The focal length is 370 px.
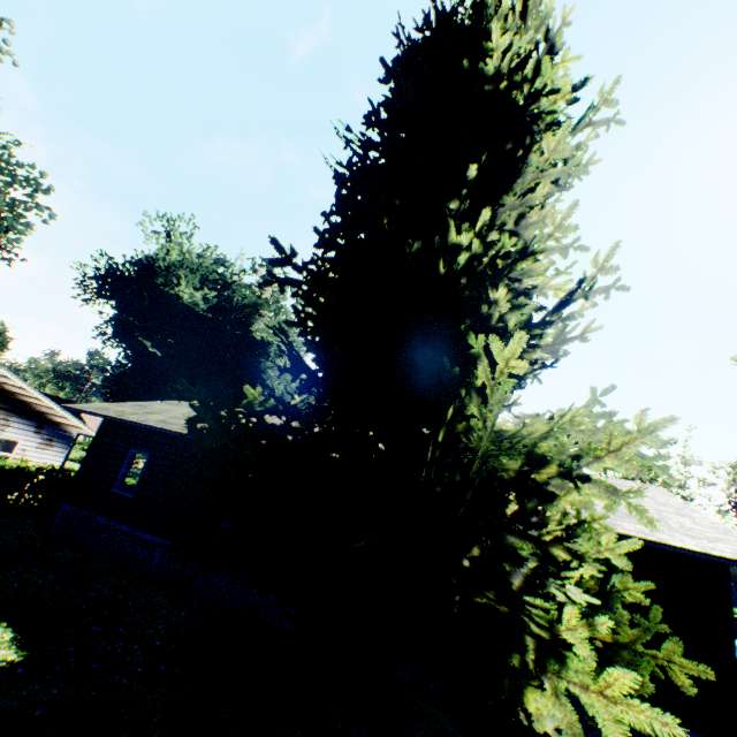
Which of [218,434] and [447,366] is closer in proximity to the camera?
[218,434]

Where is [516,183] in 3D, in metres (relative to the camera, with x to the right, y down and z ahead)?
(3.04, -3.80, 7.58)

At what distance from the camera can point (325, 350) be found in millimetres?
7898

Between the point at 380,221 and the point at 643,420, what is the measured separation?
5574 millimetres

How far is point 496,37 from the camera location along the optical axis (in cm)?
746

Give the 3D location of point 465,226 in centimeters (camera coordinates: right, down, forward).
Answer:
(175, -256, 662)

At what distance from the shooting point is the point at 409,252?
19.3ft

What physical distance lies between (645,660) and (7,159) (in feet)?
110

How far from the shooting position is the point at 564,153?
7.16 metres

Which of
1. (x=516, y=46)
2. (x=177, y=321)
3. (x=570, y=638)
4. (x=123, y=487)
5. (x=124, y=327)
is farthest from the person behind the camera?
(x=177, y=321)

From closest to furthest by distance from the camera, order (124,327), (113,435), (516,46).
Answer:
(516,46) → (113,435) → (124,327)

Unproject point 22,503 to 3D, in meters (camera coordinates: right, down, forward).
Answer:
(-15.45, 6.04, 16.45)

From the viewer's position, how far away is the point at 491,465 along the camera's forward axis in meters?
5.54

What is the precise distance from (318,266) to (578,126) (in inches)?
301

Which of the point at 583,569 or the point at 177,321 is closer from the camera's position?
the point at 583,569

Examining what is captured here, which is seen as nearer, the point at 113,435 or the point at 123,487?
the point at 113,435

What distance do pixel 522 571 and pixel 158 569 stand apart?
12021 mm

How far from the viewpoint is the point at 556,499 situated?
4.83 meters

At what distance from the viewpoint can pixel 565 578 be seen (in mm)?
5625

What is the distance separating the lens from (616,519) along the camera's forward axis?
8797mm

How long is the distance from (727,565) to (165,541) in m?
15.2

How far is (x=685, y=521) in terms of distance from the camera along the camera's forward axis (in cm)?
945

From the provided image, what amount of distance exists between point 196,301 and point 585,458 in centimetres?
2921
